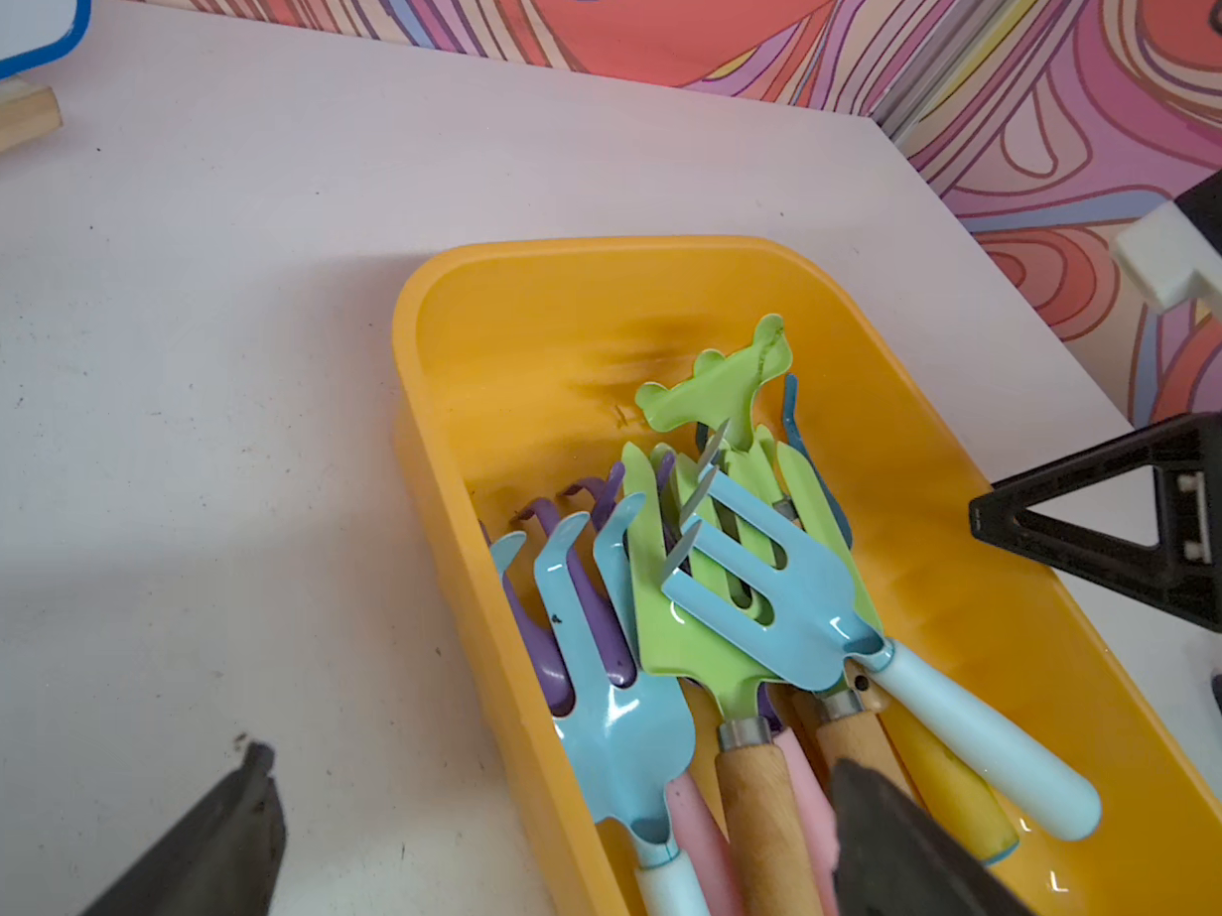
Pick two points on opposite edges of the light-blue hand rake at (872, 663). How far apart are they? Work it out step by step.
Actual span ≈ 18.6 cm
Endpoints: (679, 523), (1096, 825)
Span in the image = √((1096 − 679)² + (825 − 523)²) = 515 px
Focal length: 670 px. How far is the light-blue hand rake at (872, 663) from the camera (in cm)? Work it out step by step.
Distance from the camera = focal length × actual span ÷ span in the image = 670 × 18.6 ÷ 515 = 24.2 cm
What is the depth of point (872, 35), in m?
0.67
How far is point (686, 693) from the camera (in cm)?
24.4
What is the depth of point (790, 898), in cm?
19.3
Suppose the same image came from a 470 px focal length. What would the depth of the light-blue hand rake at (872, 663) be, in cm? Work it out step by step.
Distance from the camera = focal length × actual span ÷ span in the image = 470 × 18.6 ÷ 515 = 17.0 cm
